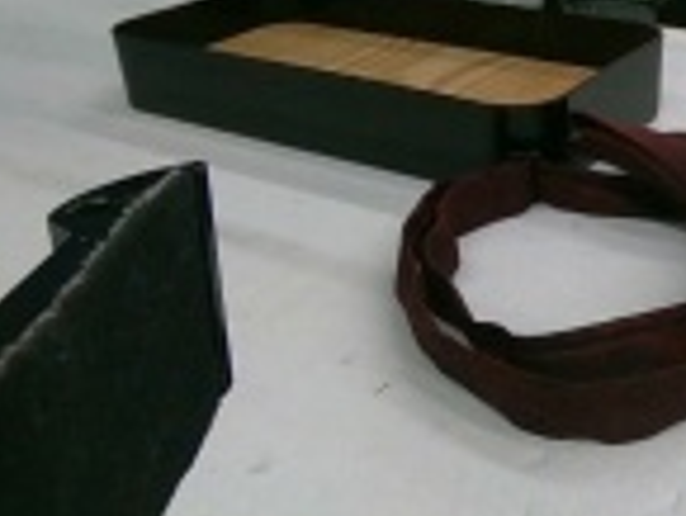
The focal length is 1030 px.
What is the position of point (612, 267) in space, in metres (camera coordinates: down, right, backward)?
(0.003, 0.071, -0.265)

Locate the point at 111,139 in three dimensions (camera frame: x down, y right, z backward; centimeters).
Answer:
(-4.3, -8.1, -39.0)

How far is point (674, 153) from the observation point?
27.0 centimetres

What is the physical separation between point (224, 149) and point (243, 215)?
0.183 feet

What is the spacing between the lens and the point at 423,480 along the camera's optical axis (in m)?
0.203

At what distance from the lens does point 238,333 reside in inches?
10.24

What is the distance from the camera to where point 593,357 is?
21.6 centimetres

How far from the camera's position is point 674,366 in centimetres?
20.2

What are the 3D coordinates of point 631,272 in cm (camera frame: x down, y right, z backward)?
(0.4, 7.5, -26.2)

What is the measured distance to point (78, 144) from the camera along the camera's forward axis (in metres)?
0.387

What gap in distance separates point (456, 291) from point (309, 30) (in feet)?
0.797

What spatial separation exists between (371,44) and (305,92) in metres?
0.092

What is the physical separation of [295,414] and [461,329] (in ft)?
0.130

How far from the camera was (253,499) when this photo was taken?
207mm

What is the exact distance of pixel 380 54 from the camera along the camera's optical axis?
417 millimetres

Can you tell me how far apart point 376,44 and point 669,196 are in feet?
0.597

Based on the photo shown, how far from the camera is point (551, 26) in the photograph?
38.3 cm

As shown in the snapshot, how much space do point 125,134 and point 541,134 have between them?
0.165 meters
